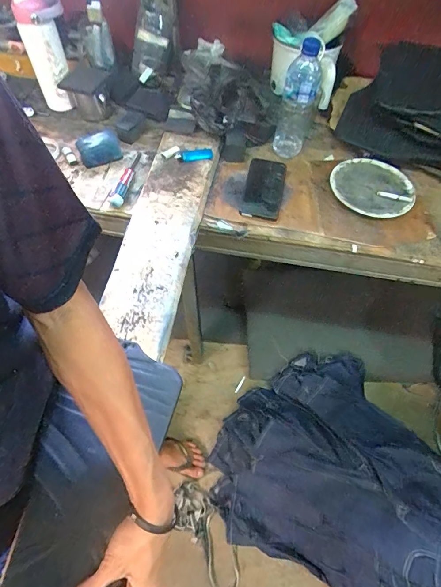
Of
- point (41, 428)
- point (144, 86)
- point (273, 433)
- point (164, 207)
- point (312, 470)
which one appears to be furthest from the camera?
point (273, 433)

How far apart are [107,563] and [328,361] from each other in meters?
1.07

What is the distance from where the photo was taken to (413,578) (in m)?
0.80

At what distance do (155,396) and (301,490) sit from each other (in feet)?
2.63

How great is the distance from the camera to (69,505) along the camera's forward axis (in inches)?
16.54

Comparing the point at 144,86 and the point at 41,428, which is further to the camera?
the point at 144,86

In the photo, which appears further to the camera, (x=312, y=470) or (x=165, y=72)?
(x=312, y=470)

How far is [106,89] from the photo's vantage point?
86.4cm

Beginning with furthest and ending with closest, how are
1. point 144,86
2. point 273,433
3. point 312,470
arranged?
point 273,433 → point 312,470 → point 144,86

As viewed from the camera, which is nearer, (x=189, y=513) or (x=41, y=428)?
(x=41, y=428)

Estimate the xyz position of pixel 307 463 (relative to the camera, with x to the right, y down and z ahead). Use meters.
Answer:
(0.268, 0.522, 1.078)

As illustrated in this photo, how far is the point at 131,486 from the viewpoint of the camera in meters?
0.39

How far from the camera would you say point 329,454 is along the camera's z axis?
1071mm

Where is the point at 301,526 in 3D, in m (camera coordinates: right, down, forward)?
(0.237, 0.684, 1.028)

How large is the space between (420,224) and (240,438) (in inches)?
34.82

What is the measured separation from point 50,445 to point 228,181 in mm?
574

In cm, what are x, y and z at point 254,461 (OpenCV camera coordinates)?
(11.1, 55.5, 115.7)

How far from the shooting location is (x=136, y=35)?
83.3 centimetres

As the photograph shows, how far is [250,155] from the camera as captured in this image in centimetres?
78.0

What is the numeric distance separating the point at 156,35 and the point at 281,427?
117.0 centimetres

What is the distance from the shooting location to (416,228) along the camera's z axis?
2.267 ft

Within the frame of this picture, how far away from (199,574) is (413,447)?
748 mm

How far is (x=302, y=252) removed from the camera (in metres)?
0.71
